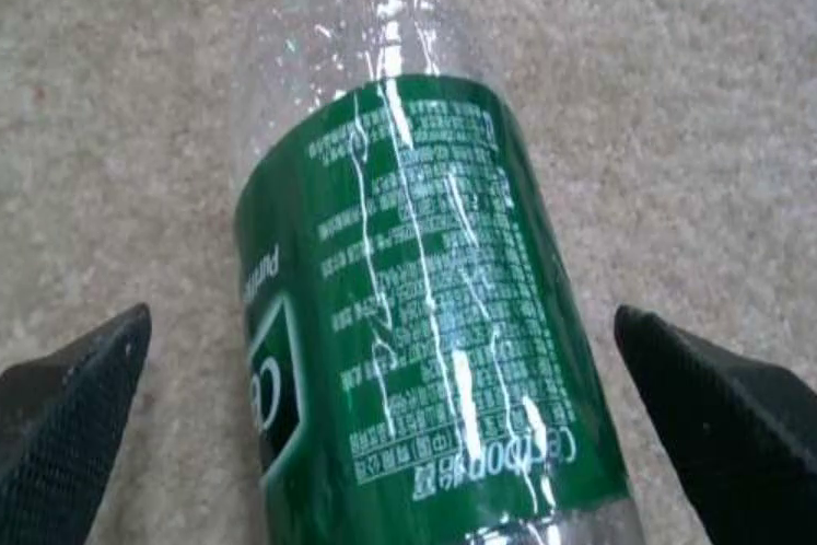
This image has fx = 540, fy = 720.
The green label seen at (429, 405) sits 9.2 centimetres from the camera.
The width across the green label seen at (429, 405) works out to 6.6 centimetres.
